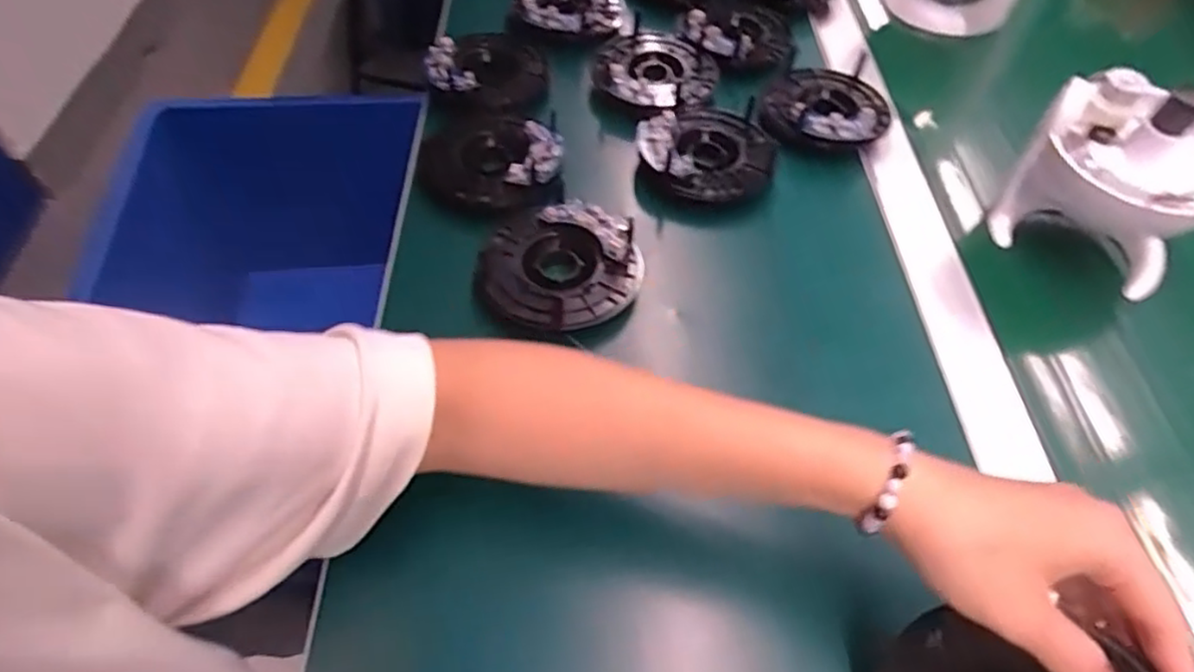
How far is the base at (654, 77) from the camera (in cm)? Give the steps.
Endpoints: (591, 81), (715, 62)
Real size ≈ 10.4 cm
Size in pixels = √((715 − 591)² + (81 − 62)²) = 125 px
Focal length ≈ 680 px
Depth = focal length × real size ÷ size in pixels = 680 × 10.4 ÷ 125 = 56.6 cm
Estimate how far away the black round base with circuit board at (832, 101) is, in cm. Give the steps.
Endpoints: (760, 124), (882, 95)
Real size ≈ 10.0 cm
Size in pixels = √((882 − 760)² + (124 − 95)²) = 125 px
Depth = focal length × real size ÷ size in pixels = 680 × 10.0 ÷ 125 = 54.4 cm
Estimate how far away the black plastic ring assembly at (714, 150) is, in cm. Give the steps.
Endpoints: (637, 154), (776, 154)
Real size ≈ 10.3 cm
Size in pixels = 776 − 637 = 139 px
Depth = focal length × real size ÷ size in pixels = 680 × 10.3 ÷ 139 = 50.4 cm
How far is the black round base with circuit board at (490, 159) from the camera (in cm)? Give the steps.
Endpoints: (417, 165), (562, 165)
Real size ≈ 10.4 cm
Size in pixels = 562 − 417 = 145 px
Depth = focal length × real size ÷ size in pixels = 680 × 10.4 ÷ 145 = 48.8 cm
